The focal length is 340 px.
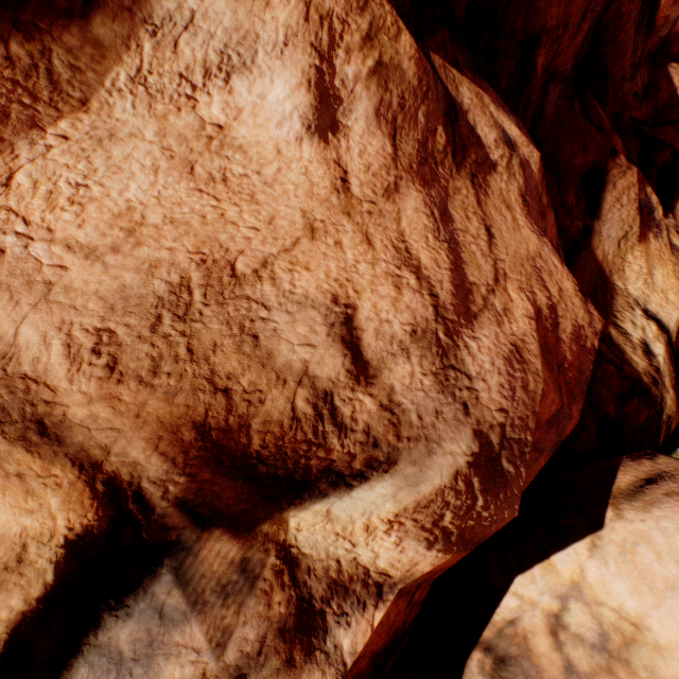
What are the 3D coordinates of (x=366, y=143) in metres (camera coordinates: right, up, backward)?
(0.21, 1.49, -2.58)

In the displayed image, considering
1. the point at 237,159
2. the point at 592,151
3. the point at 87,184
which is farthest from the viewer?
the point at 592,151

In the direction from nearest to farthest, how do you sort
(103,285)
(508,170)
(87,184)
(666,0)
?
1. (103,285)
2. (87,184)
3. (508,170)
4. (666,0)

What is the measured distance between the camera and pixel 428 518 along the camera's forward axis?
2.01 m

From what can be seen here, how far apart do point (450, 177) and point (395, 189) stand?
29.3 inches

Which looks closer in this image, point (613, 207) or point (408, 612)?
point (408, 612)

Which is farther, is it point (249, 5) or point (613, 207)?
point (613, 207)

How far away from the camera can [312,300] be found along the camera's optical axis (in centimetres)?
196

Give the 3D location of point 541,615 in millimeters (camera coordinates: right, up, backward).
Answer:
(1722, -2355, -2893)

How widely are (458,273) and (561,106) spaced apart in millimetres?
5441

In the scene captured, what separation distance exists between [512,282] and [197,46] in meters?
2.88

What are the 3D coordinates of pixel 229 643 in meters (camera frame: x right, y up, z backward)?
(-0.62, -1.73, -1.93)

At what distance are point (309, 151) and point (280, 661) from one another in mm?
3234

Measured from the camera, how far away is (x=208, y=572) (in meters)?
1.91

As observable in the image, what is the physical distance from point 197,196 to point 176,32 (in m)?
1.20

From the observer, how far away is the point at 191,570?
1.87m

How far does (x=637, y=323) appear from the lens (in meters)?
5.54

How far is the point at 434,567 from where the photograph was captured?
2182mm

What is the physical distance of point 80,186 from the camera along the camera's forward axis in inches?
72.1

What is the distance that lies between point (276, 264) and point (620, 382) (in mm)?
5396

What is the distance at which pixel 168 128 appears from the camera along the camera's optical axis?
2205 mm

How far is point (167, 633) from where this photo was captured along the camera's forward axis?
181 centimetres

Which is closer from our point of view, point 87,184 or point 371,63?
point 87,184
